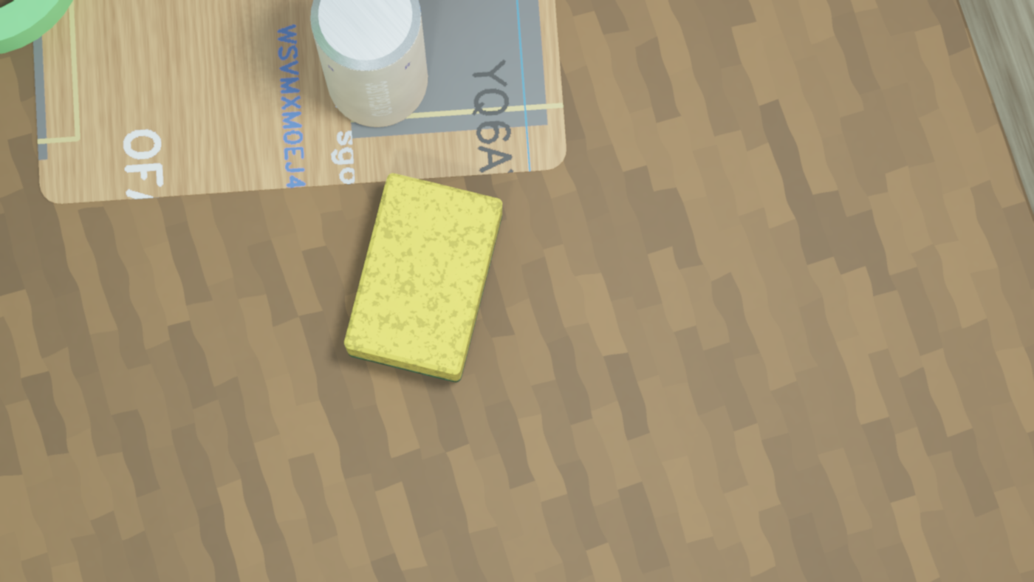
depth of the sponge @ <424, 278>: 1.40 m
camera depth of the spot at <701, 34>: 1.46 m
the can @ <371, 57> camera distance: 1.32 m
